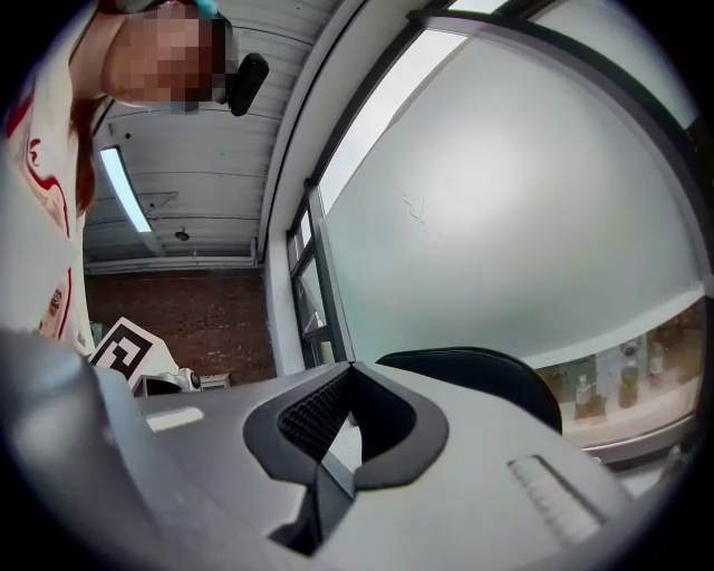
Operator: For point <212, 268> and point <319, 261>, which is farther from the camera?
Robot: point <212, 268>
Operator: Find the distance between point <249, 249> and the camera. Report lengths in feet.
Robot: 8.9
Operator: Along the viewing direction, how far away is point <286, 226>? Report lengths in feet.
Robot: 7.0
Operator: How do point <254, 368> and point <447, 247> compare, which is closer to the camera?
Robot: point <447, 247>
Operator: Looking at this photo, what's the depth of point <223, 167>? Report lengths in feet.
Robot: 4.2
